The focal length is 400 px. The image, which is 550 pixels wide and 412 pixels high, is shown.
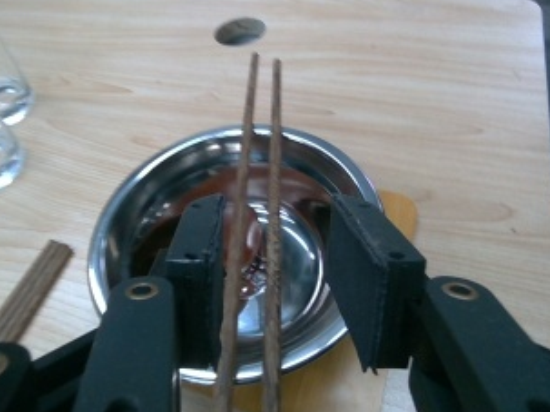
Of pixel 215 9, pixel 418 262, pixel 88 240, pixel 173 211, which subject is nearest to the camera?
pixel 418 262

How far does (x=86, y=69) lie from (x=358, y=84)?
254mm

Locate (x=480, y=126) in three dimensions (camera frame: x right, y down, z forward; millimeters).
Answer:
(135, -53, 270)

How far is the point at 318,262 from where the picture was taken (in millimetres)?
209

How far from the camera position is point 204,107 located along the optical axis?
31.0 centimetres

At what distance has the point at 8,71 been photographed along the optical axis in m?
0.32

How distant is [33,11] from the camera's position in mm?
454

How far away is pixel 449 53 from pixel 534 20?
0.263ft

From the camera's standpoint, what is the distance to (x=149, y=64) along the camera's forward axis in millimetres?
357

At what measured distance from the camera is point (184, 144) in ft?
0.70

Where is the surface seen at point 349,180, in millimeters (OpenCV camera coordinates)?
(35, -12, 192)

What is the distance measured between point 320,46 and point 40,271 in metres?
0.28

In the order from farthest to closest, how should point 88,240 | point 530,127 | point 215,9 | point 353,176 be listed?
point 215,9 → point 530,127 → point 88,240 → point 353,176

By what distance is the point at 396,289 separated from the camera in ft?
0.25

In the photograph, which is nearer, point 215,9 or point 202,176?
point 202,176

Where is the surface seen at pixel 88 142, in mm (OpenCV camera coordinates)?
(-148, -50, 300)

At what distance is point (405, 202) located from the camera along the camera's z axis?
0.776ft

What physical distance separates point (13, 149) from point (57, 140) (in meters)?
0.03

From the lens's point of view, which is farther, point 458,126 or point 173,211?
point 458,126

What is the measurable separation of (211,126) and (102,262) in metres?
0.15

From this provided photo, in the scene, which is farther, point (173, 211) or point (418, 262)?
point (173, 211)

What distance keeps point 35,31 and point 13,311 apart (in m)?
0.35

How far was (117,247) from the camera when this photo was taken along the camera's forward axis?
0.19 m
